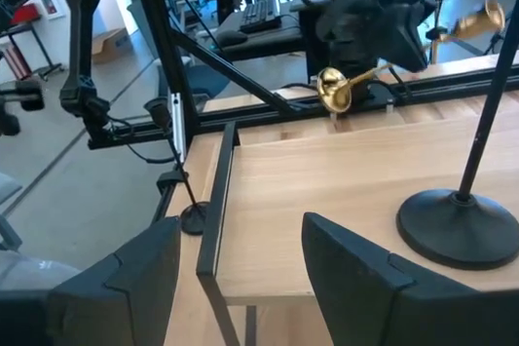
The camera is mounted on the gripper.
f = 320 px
As shown by the wrist cam, the gripper reaches the black candle stick holder at (x=461, y=229) in aim by moving down.
Laterally, the black candle stick holder at (x=461, y=229) lies away from the gripper tips by 14.7cm to the right.
In this image, the depth of the black candle stick holder at (x=461, y=229) is roughly 19.9cm.
